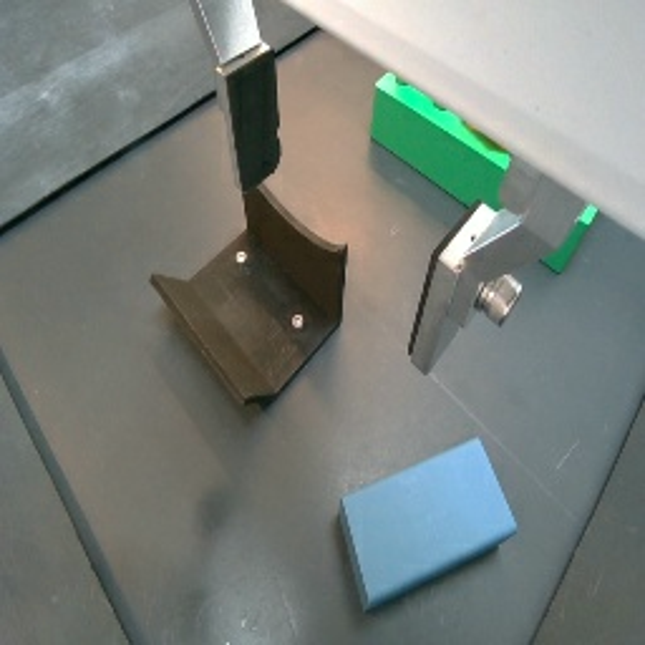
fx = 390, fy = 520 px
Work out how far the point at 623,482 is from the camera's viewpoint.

10.7 in.

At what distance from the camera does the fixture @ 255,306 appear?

Estimated at 13.5 in.

